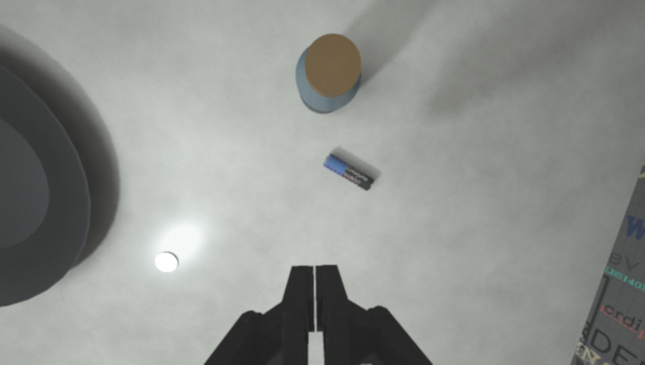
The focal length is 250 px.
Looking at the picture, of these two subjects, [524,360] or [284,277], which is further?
[524,360]

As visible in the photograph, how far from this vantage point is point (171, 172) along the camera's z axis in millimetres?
237

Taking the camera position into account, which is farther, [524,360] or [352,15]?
[524,360]

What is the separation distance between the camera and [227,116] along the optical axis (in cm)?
22.8

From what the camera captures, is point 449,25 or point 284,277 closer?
point 449,25

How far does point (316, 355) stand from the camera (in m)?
0.296

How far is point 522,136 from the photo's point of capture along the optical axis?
9.74 inches

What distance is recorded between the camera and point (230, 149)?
235mm

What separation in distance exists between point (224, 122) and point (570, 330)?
0.472 meters

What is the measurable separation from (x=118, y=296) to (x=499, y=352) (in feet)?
1.482

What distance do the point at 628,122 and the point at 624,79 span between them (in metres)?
0.044

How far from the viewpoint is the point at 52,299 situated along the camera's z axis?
261mm

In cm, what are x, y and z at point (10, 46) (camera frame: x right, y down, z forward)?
(-26.0, -11.3, 20.6)

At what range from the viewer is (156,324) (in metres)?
0.274

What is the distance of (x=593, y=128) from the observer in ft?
0.818

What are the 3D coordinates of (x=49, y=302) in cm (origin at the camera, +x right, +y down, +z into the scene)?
(-28.9, 12.7, 26.1)

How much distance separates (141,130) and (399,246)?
0.280 m
